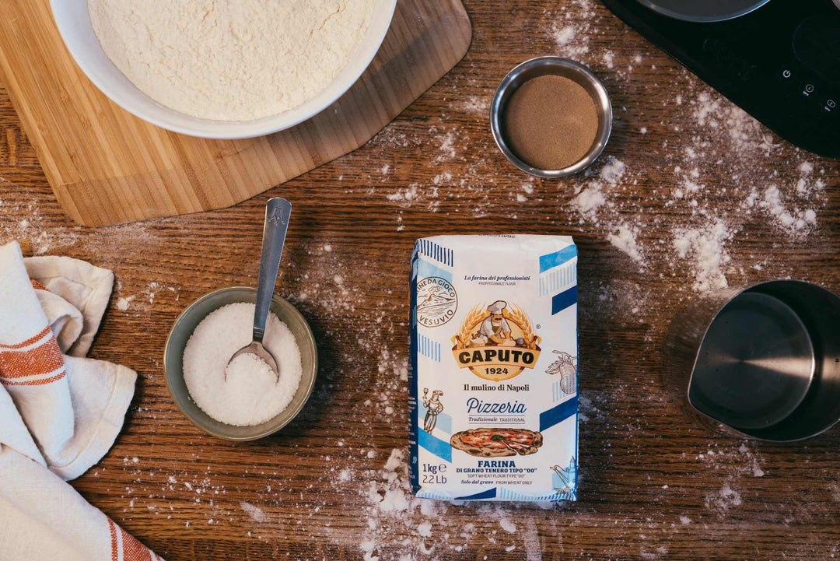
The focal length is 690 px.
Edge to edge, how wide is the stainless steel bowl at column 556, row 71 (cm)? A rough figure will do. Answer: 8 centimetres
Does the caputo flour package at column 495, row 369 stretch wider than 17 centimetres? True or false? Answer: false
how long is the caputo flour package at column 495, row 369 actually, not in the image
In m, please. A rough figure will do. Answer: 0.17 metres
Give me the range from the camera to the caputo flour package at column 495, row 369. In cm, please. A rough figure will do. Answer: 45 centimetres
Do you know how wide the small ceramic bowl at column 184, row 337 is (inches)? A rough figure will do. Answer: 4 inches
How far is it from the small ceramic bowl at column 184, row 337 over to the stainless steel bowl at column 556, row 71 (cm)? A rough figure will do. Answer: 32 centimetres
